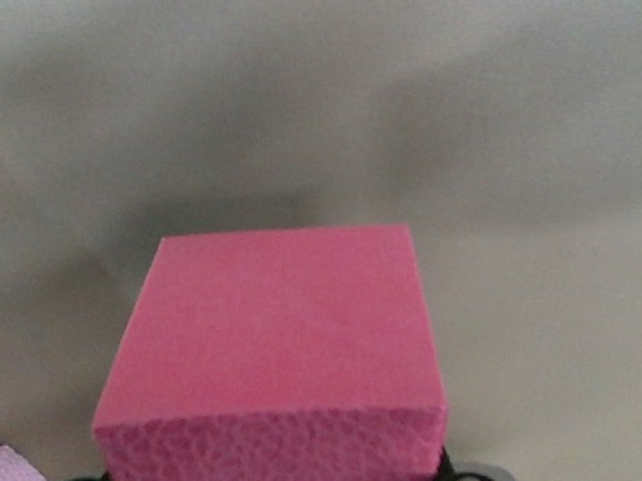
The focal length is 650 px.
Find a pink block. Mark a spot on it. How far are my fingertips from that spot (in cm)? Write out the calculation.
Where the fingertips would meet: at (290, 423), depth ~ 16.4 cm
Pink block: at (275, 389), depth ~ 11.0 cm
Forward = object depth - fingertip depth = 11.0 - 16.4 = -5.4 cm
Right of the fingertips ~ 0.1 cm
Down from the fingertips ~ -2.5 cm
Straight-line distance = sqrt(forward**2 + right**2 + down**2) = sqrt((-5.4)**2 + 0.1**2 + (-2.5)**2) = 6.0 cm
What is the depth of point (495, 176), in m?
0.234
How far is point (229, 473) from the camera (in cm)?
11.2
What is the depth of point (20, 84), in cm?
22.8
